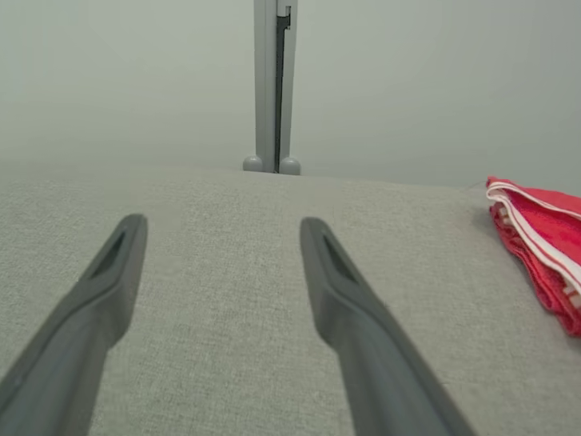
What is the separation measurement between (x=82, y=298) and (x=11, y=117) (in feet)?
2.99

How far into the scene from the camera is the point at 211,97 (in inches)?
27.01

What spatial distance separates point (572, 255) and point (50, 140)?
0.88 metres

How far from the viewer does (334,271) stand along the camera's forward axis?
9.0 centimetres

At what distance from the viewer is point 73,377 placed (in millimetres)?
60

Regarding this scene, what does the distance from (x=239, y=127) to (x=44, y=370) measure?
68.8cm

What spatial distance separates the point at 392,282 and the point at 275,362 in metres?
0.11

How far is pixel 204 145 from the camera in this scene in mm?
743

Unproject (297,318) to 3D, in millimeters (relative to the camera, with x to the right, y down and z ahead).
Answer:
(4, 67, 268)

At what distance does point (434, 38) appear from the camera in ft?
1.98

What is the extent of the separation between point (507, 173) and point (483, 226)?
0.39 meters

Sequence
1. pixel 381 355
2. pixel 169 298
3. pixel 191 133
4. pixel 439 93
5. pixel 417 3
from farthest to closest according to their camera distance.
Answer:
pixel 191 133, pixel 439 93, pixel 417 3, pixel 169 298, pixel 381 355

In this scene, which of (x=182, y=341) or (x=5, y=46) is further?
(x=5, y=46)

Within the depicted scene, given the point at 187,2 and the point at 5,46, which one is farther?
the point at 5,46

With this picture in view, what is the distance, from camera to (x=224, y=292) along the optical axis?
0.28m

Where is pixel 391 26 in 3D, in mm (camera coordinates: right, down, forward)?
(149, -286, 598)

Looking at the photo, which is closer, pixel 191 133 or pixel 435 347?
pixel 435 347

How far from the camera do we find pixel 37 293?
266mm

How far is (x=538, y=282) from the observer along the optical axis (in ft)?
1.00

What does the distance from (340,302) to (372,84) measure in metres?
0.62

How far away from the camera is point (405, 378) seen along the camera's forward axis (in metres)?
0.07

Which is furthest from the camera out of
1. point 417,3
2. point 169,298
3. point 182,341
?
point 417,3

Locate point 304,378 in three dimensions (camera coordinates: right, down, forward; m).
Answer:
(0.007, 0.093, 0.233)
